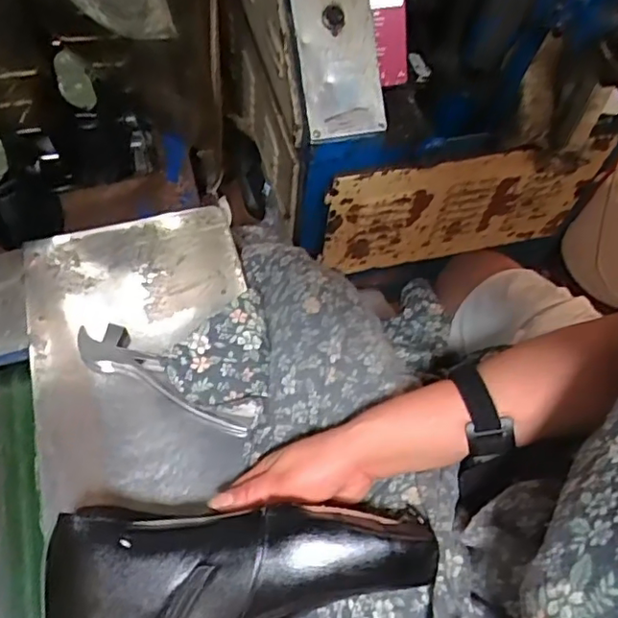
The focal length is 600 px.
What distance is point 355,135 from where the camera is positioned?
3.203 ft

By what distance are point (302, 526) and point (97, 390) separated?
0.886 ft

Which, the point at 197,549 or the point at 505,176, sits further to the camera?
the point at 505,176

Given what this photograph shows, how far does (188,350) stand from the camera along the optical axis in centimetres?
59.1

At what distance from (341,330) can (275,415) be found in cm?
10.0

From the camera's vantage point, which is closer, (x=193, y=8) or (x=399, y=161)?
(x=193, y=8)

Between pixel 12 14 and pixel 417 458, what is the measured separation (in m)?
0.595

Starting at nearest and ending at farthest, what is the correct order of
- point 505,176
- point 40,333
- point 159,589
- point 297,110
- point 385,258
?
point 159,589 → point 40,333 → point 297,110 → point 505,176 → point 385,258

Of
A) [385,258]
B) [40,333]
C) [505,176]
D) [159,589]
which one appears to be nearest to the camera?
[159,589]

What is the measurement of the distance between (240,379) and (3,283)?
0.904 feet

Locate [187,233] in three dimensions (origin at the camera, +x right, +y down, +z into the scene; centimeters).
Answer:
(-13.7, -8.5, 67.9)

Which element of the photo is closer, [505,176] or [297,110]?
[297,110]

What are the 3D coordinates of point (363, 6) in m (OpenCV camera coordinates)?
(0.086, -0.482, 0.957)

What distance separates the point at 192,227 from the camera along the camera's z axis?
68.2cm

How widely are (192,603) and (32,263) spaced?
0.401 metres

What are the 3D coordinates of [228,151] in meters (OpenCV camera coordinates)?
(-0.170, -0.334, 1.273)

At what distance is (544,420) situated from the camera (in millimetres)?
456

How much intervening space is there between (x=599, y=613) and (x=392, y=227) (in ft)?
3.318

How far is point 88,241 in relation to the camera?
2.175 ft

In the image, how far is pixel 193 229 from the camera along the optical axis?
2.239 feet

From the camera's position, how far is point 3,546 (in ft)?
1.703

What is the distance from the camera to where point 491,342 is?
682 millimetres

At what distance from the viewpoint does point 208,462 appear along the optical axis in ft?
1.810
